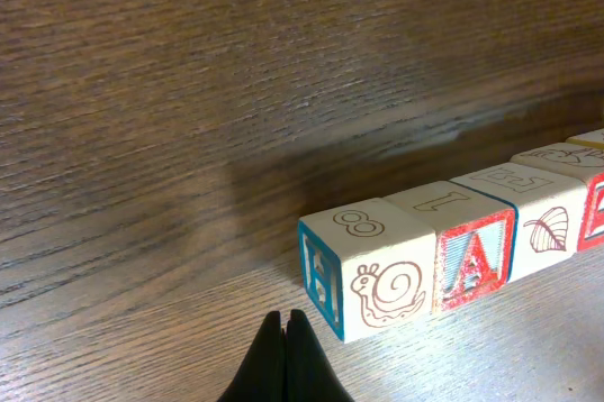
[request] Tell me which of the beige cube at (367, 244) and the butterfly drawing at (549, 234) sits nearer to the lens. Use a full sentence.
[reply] Comparing how far the beige cube at (367, 244) and the butterfly drawing at (549, 234) are from the camera, the nearer is the beige cube.
